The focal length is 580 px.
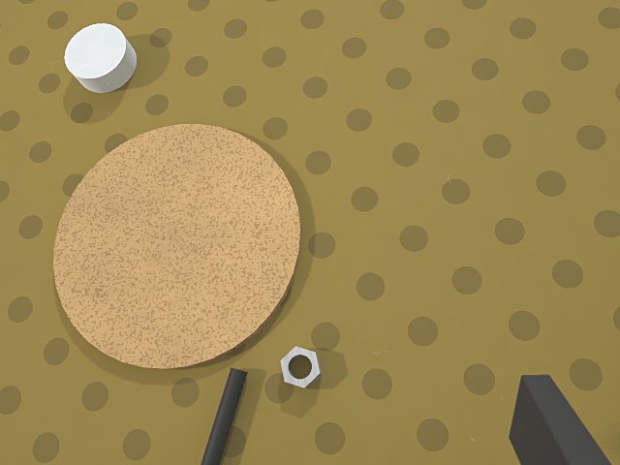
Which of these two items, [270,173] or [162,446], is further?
[270,173]

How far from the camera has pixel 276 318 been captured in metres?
0.219

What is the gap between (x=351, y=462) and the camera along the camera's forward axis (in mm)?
199

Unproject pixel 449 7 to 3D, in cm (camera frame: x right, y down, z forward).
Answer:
(6.0, -9.7, 25.1)

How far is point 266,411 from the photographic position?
0.683 ft

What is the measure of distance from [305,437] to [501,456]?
66 millimetres

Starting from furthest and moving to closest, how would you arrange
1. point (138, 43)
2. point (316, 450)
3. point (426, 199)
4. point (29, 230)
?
point (138, 43) > point (29, 230) > point (426, 199) > point (316, 450)

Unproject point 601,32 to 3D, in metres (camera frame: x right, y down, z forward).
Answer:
(0.119, -0.082, 0.237)

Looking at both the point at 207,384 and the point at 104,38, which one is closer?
the point at 207,384

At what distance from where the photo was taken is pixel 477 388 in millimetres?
201

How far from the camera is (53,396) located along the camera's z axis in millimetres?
221

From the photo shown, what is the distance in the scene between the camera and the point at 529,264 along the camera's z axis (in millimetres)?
212

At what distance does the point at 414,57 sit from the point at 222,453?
0.174m

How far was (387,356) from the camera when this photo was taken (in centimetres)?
20.8

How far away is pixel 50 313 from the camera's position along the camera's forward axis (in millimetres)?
232

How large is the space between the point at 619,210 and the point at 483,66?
3.08 inches

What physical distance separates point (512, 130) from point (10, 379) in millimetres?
219
